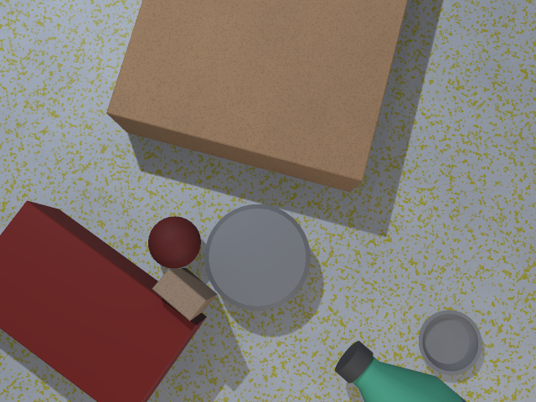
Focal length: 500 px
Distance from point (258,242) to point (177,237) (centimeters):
6 centimetres
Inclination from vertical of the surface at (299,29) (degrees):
90°
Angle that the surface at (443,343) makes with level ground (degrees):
0°
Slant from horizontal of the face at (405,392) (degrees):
33°
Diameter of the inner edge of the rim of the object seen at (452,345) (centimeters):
5 centimetres
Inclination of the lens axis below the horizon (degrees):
83°
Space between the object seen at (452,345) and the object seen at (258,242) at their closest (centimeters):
10 centimetres
